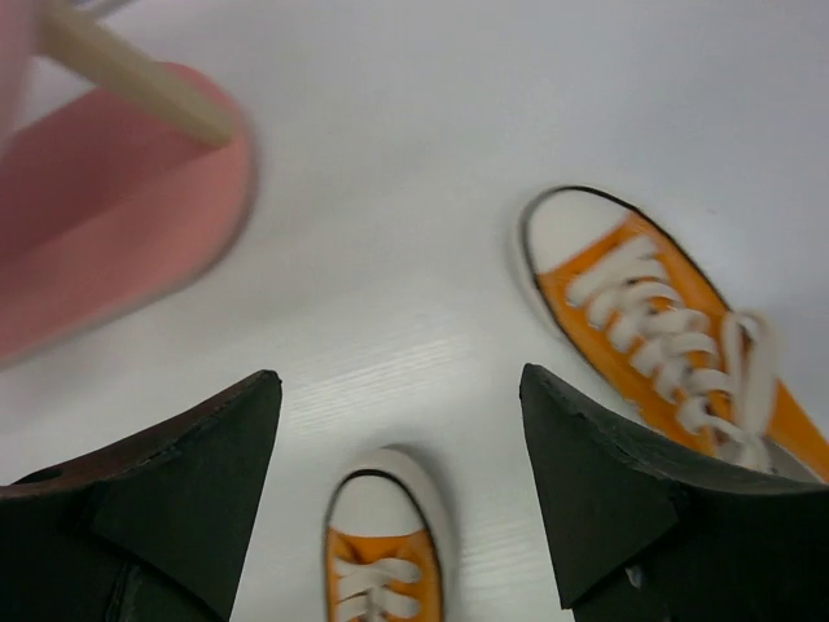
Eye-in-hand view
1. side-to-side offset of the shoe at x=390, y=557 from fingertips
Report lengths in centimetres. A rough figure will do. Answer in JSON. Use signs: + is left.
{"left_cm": 1}
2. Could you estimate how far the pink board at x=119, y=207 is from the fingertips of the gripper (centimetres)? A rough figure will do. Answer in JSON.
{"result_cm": 35}
